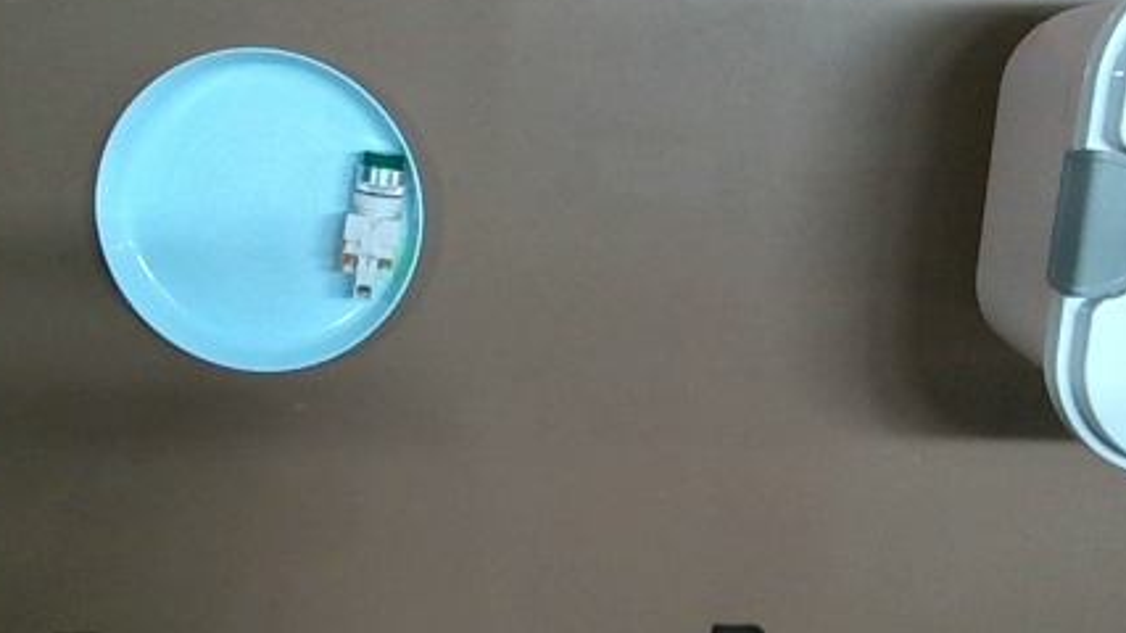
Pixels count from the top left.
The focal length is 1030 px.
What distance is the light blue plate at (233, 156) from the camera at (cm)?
It's about 58.4 cm away.
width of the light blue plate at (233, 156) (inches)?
Maybe 7.3 in.
